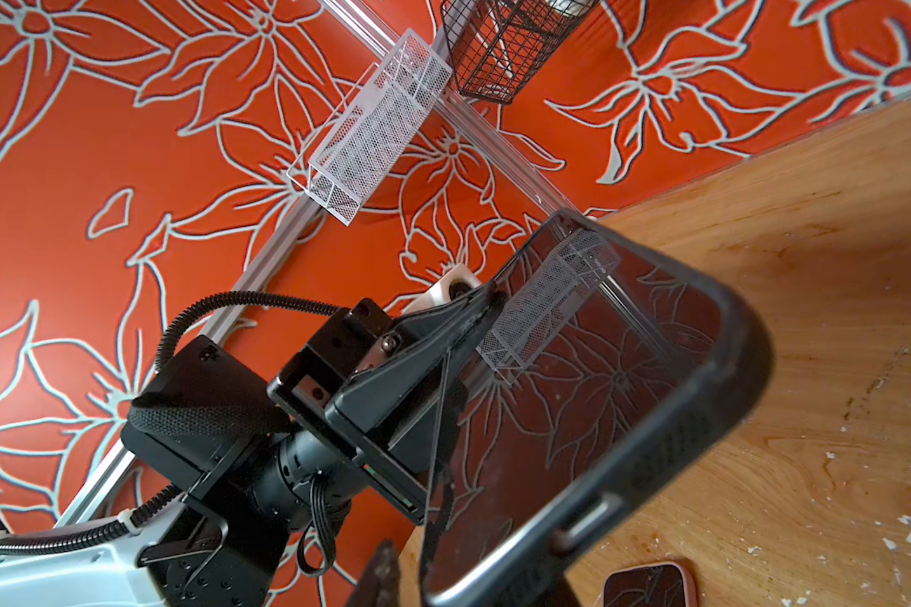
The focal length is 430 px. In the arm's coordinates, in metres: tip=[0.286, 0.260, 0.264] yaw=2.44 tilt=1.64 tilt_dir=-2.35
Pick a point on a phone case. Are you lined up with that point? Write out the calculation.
Phone case: at (481, 602)
Going straight down, the gripper lands at: (464, 560)
Gap right in the picture ≈ 0.015 m
Gap up in the picture ≈ -0.023 m
Picture right, in the arm's axes = (cos(yaw), sin(yaw)) = (cos(2.44), sin(2.44)) = (-0.764, 0.645)
Picture up, in the arm's axes = (-sin(yaw), cos(yaw)) = (-0.645, -0.764)
Move = gap right · picture right + gap up · picture up = 0.015 · (-0.764, 0.645) + (-0.023) · (-0.645, -0.764) = (0.003, 0.027) m
New position = tip + move = (0.286, 0.260) + (0.003, 0.027) = (0.289, 0.287) m
Distance to move = √(0.003² + 0.027²) = 0.027 m
Lined up (within 0.02 m)? 0.027 ≥ 0.02, so no
